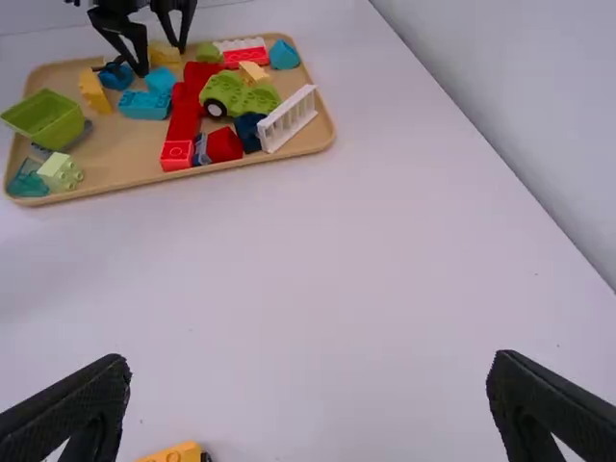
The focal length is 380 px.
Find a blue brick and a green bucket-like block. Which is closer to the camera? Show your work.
Blue brick: at (138, 105), depth: about 47.1 cm
Green bucket-like block: at (63, 122), depth: about 41.5 cm
Comparison: 41.5 < 47.1
Answer: green bucket-like block
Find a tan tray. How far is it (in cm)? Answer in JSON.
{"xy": [116, 158], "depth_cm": 44.5}
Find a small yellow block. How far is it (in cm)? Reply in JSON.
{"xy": [251, 72], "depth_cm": 49.0}
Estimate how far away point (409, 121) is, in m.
0.495
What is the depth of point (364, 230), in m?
0.396
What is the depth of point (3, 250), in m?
0.376
